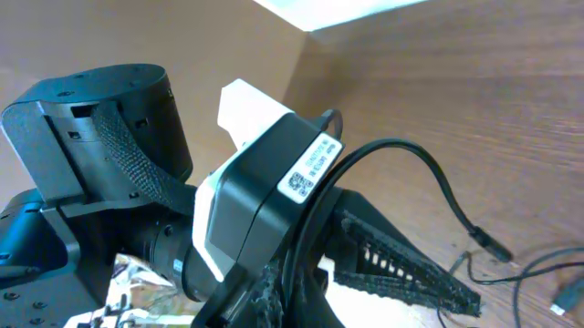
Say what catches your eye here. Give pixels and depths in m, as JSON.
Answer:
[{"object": "plug", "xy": [483, 240], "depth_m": 0.338}]

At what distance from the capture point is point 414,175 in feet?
1.490

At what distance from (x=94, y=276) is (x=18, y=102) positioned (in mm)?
98

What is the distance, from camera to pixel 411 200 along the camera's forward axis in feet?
1.463

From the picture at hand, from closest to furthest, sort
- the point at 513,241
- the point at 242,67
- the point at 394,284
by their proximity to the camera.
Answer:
the point at 394,284 < the point at 513,241 < the point at 242,67

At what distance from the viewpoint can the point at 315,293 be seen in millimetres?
68

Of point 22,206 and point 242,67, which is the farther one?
point 242,67

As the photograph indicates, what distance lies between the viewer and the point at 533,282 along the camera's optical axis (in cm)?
30.0

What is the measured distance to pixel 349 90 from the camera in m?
0.657

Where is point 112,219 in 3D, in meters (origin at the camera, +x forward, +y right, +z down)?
(0.174, -0.104, 0.033)

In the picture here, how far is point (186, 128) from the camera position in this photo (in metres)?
0.831

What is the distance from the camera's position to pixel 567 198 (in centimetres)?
29.7

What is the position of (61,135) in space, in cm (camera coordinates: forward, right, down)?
(12.8, -10.0, -1.2)

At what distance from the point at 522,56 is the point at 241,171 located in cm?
44.2

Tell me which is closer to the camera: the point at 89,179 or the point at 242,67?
the point at 89,179

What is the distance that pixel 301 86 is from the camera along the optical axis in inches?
33.62

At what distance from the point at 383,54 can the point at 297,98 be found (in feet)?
1.014

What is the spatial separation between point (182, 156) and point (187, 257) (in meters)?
0.054
